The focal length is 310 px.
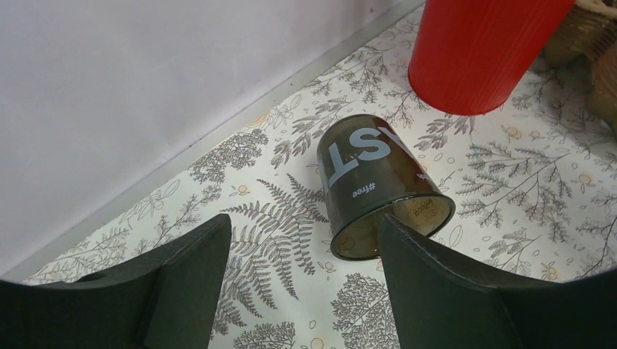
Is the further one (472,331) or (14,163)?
(14,163)

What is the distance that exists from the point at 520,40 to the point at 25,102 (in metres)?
0.348

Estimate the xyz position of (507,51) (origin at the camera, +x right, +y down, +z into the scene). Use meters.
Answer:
(0.153, -0.098, 0.240)

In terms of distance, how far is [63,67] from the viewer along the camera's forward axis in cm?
20.3

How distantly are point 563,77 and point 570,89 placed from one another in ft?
0.051

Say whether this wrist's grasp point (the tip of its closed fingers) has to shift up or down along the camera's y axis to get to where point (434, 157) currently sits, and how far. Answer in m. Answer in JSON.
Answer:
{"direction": "up", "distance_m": 0.038}

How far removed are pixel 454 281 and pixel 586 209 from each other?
264mm

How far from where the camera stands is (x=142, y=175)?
0.308 metres

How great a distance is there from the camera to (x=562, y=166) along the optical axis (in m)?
0.275

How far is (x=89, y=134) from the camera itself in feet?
0.807

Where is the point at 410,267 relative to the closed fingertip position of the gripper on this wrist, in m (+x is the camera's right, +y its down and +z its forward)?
(0.037, 0.012, -0.042)

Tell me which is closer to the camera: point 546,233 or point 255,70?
point 546,233

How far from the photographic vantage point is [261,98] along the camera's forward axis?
0.352 m

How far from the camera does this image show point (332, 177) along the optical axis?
218mm

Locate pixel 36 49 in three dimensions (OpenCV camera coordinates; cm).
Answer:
(-16.6, -7.8, 18.8)

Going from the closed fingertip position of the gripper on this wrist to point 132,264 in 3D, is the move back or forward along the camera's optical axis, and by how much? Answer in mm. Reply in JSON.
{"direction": "back", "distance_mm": 63}

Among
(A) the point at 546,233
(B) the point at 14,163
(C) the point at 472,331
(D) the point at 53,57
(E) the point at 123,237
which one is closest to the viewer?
(C) the point at 472,331

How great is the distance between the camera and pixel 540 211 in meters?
0.258

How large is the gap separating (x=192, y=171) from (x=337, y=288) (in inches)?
6.84

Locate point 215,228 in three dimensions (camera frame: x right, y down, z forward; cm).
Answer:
(-3.8, 2.1, 12.7)

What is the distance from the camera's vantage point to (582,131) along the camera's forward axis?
28.9 centimetres

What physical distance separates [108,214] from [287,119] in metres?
0.192

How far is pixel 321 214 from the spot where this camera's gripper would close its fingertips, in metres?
0.124

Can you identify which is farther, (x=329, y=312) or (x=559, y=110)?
(x=559, y=110)

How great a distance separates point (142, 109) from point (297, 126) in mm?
139

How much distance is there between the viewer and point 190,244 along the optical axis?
0.338ft

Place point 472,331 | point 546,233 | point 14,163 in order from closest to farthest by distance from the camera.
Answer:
point 472,331 → point 14,163 → point 546,233
